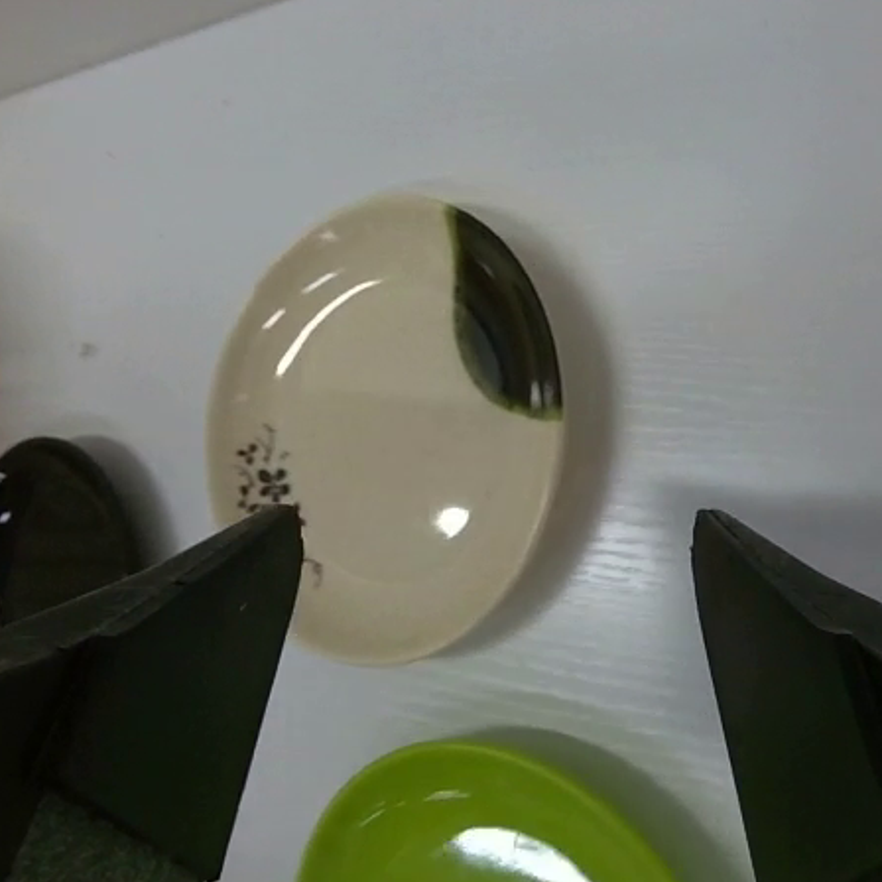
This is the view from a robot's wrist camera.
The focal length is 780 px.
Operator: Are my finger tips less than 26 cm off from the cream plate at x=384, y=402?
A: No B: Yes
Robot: B
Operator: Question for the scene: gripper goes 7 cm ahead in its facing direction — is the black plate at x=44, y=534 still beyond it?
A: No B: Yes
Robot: B
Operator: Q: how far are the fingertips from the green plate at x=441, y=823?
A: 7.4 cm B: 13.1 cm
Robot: B
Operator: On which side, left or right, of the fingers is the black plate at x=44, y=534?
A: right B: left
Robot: B
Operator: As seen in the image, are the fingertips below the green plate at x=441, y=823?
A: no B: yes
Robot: A
